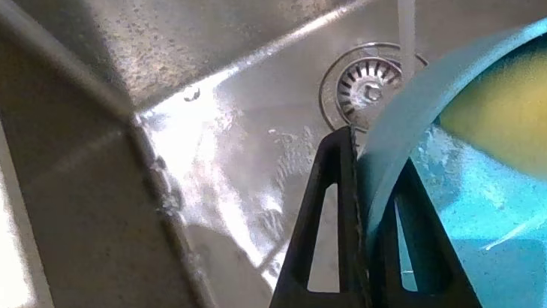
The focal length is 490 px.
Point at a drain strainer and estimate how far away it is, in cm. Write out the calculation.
Pixel: (364, 79)
Endpoints: (328, 123), (392, 44)
Span in the image = sqrt((392 - 328)^2 + (123 - 44)^2) = 102 px
Physical span: about 10.8 cm
Depth = focal length * physical span / span in the image = 490 * 10.8 / 102 = 51.9 cm
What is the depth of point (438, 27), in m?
0.50
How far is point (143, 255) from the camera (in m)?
0.38
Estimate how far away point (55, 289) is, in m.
0.25
